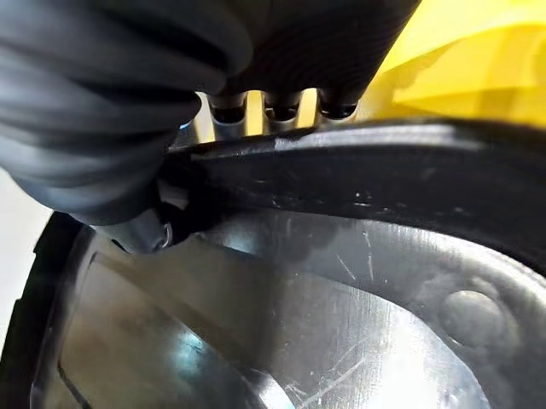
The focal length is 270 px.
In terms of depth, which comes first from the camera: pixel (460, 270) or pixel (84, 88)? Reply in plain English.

It looks like pixel (84, 88) is nearer.

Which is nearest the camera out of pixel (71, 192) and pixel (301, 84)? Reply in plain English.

Looks like pixel (71, 192).

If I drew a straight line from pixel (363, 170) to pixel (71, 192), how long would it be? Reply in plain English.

73 mm

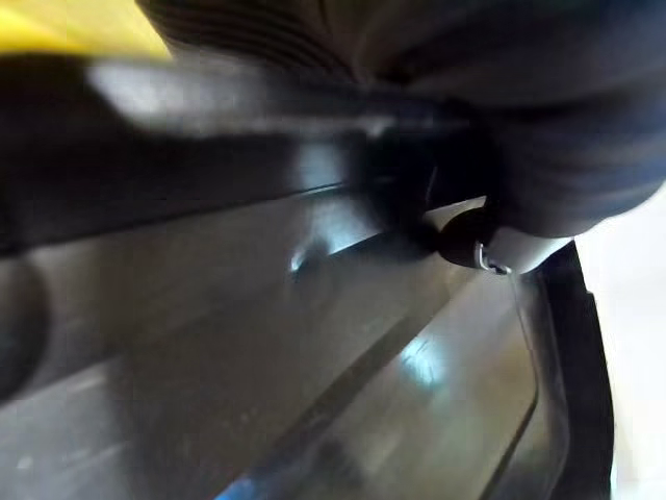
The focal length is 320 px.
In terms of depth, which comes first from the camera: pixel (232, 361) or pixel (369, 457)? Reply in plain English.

It looks like pixel (232, 361) is nearer.

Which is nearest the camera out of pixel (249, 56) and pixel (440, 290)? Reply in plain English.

Looks like pixel (249, 56).

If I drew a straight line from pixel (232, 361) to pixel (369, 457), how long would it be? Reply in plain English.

59 mm

